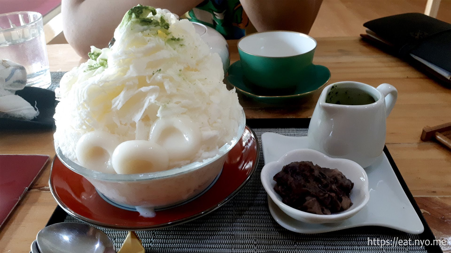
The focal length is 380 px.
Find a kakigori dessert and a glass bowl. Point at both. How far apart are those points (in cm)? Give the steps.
Kakigori dessert: at (146, 99), depth: about 28.7 cm
Glass bowl: at (157, 181), depth: about 27.6 cm
Gap across the image: about 6.1 cm
Depth gap = 28.7 - 27.6 = 1.1 cm
Distance = sqrt(gap across the image^2 + depth gap^2) = sqrt(6.1^2 + 1.1^2) = 6.2 cm
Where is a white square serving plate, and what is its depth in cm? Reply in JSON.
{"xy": [372, 213], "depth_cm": 30.9}
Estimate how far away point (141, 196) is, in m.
0.291
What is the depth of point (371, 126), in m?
0.343
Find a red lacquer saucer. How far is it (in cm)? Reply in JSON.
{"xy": [131, 220], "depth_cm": 29.8}
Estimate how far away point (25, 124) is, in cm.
43.7
